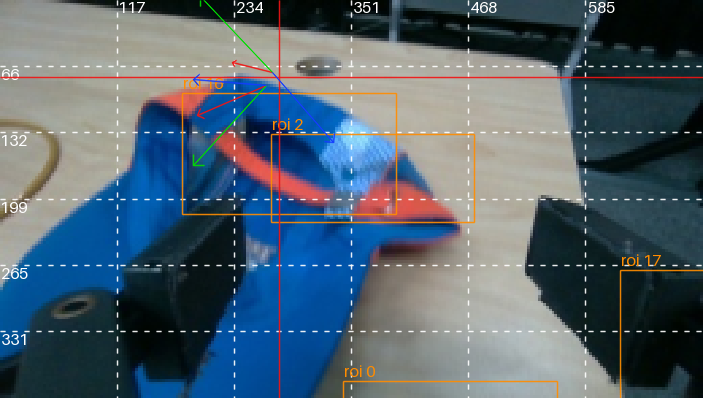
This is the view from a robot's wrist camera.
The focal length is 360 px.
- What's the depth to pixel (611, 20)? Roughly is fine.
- 173 cm
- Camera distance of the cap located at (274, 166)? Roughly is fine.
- 26 cm
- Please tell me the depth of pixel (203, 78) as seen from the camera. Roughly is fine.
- 38 cm
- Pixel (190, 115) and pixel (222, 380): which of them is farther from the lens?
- Pixel (190, 115)
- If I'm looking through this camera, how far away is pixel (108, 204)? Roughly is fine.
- 24 cm
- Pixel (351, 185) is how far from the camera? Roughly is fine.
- 24 cm
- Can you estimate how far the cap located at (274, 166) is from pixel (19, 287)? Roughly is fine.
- 16 cm
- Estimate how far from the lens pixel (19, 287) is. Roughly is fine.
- 20 cm
